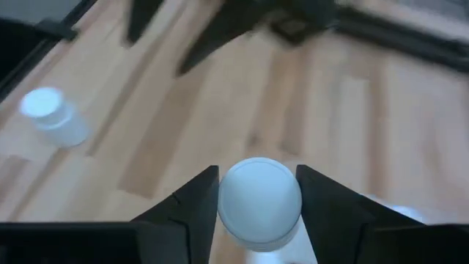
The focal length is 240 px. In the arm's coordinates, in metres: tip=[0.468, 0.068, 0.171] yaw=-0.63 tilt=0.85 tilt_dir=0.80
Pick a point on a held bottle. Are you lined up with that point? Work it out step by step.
Held bottle: pixel (259, 199)
Spot straight below the gripper: (257, 174)
Error right in the picture ≈ -0.001 m
Error up in the picture ≈ -0.013 m
Picture right, in the arm's axes = (cos(yaw), sin(yaw)) = (cos(-0.63), sin(-0.63)) = (0.808, -0.589)
Picture up, in the arm's axes = (-sin(yaw), cos(yaw)) = (0.589, 0.808)
Move = error right × picture right + error up × picture up = -0.001 × (0.808, -0.589) + (-0.013) × (0.589, 0.808) = (-0.008, -0.010) m
Goal = tip + move = (0.468, 0.068) + (-0.008, -0.010) = (0.460, 0.058) m
Distance to move = √((-0.008)² + (-0.010)²) = 0.013 m
Lined up (within 0.02 m)? 0.013 < 0.02, so yes
